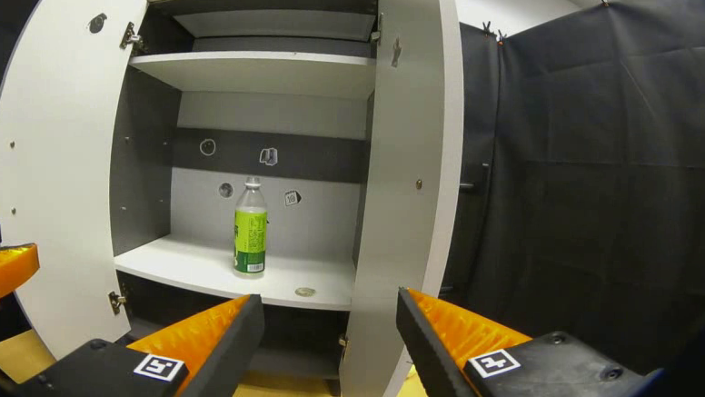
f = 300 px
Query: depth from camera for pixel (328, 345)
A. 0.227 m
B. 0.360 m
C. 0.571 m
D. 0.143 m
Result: C
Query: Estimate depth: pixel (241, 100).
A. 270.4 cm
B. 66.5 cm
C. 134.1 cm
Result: B
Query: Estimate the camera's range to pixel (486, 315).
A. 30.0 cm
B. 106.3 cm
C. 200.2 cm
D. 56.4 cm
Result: B
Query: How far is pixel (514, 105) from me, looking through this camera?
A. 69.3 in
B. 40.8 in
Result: B
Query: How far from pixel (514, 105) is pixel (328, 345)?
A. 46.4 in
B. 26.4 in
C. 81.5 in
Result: A
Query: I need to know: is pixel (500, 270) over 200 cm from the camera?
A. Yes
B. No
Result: B
